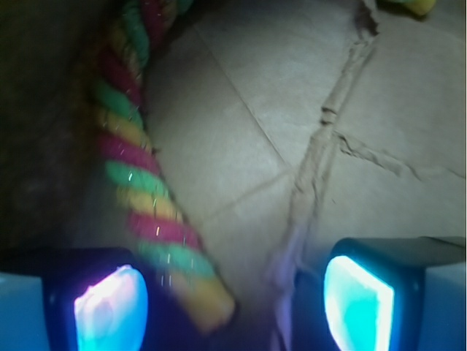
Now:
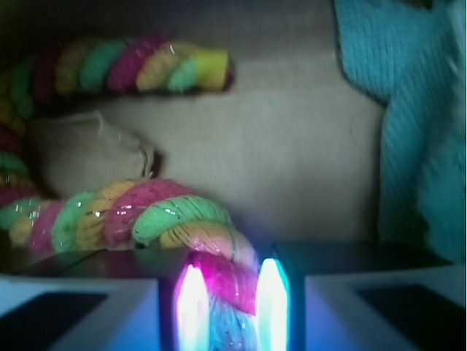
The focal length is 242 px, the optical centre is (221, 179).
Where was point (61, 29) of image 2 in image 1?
out of view
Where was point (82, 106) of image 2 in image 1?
out of view
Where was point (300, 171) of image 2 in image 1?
out of view
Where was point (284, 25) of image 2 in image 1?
out of view
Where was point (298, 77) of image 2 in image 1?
out of view
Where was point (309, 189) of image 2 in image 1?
out of view
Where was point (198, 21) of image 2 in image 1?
out of view
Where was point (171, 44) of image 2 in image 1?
out of view
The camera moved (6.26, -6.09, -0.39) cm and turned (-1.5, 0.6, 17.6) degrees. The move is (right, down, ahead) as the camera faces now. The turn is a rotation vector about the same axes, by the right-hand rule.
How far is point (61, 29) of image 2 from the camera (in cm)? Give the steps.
Match in image 1: out of view, so can't triangulate
Depth by eye ≈ 7.1 cm
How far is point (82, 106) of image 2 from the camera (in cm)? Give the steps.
Match in image 1: out of view, so can't triangulate
Depth by eye ≈ 8.6 cm
